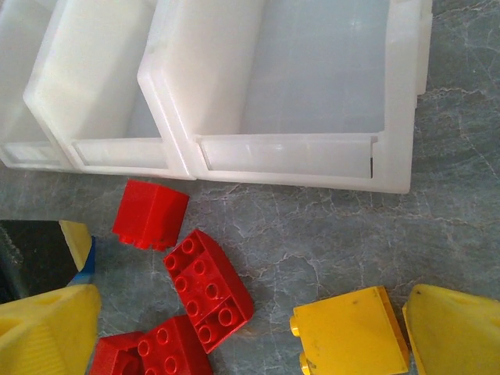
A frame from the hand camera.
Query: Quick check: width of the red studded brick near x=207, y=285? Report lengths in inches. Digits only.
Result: 1.4
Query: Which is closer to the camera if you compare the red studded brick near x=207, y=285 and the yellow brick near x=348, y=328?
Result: yellow brick
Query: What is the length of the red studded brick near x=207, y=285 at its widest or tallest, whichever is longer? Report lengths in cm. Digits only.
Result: 5.9
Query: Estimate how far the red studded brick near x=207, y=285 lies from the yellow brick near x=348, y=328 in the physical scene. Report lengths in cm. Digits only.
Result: 8.0
